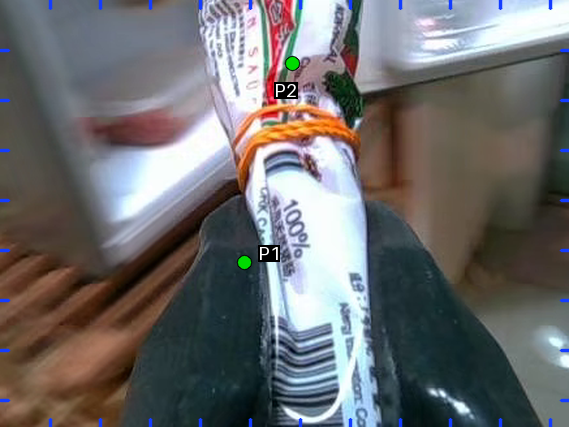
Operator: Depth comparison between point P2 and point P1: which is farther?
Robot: point P2
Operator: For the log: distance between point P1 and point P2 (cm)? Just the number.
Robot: 3.9
